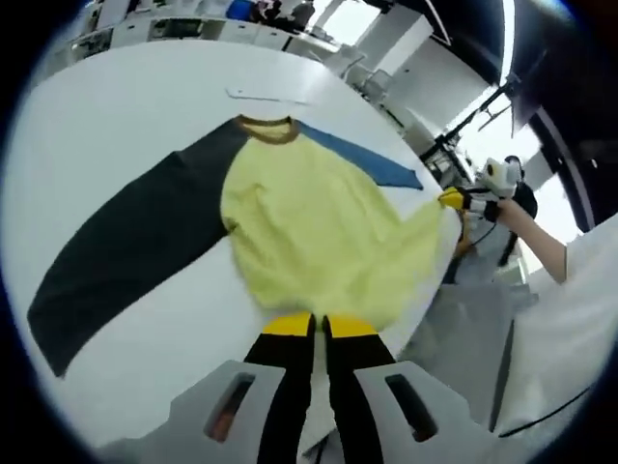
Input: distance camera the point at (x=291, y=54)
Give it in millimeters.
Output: 795 millimeters.
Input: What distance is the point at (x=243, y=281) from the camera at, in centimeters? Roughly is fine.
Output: 20 centimeters.
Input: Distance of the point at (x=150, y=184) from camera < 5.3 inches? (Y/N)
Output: N.
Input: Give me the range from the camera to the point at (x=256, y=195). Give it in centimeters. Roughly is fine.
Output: 25 centimeters.
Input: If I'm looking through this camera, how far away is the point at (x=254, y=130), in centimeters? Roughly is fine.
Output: 32 centimeters.
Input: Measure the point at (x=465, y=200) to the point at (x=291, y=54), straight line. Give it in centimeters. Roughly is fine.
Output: 108 centimeters.
